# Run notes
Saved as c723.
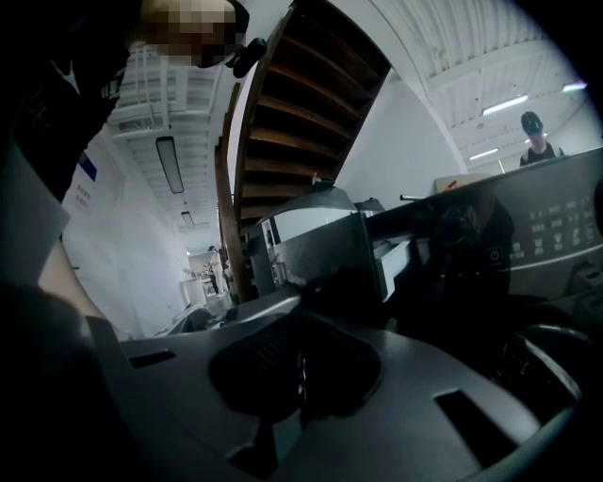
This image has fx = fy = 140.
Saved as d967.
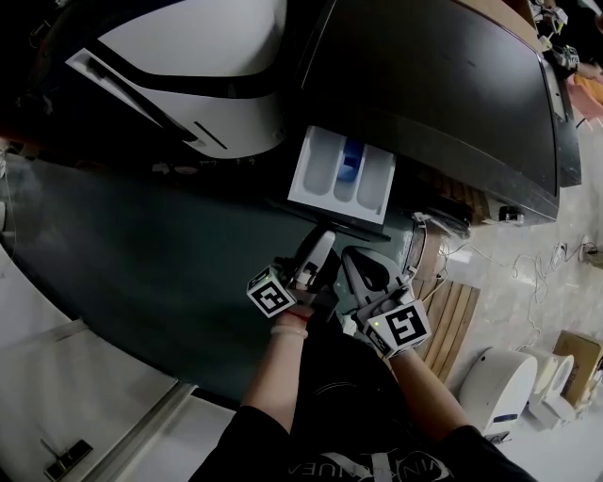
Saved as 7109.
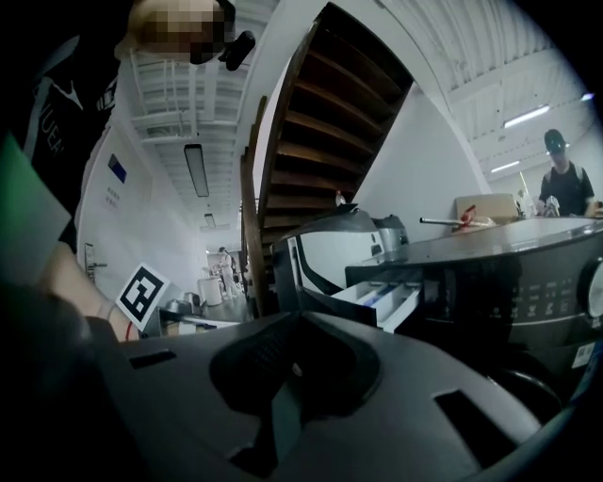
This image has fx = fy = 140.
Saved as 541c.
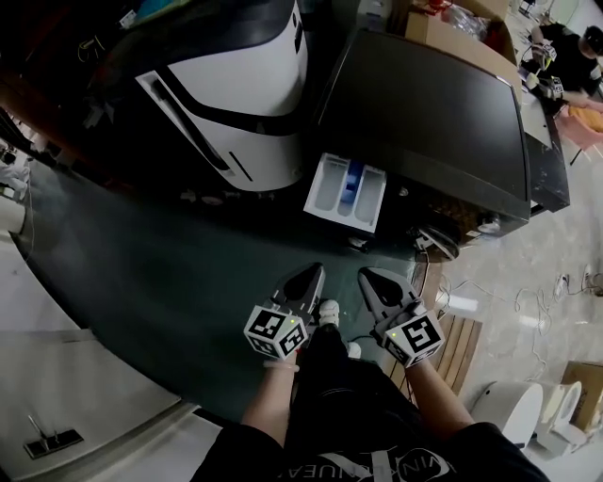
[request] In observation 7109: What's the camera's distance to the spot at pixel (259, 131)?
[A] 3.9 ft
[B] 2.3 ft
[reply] A
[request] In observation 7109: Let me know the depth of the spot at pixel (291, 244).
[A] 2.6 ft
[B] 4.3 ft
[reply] A
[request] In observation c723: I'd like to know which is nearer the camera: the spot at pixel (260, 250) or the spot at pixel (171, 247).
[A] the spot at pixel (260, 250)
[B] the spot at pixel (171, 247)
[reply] A
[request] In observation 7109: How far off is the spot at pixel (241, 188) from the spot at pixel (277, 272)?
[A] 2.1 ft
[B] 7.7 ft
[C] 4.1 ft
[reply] C
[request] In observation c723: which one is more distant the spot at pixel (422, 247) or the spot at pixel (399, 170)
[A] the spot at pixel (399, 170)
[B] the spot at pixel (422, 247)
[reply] A
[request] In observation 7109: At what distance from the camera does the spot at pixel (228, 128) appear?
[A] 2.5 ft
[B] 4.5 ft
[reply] B
